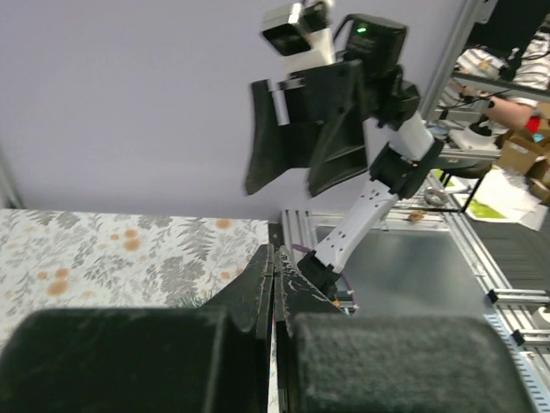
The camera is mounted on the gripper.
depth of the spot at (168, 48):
713 mm.
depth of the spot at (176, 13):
674 mm.
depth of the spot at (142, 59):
724 mm.
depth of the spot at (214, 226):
945 mm.
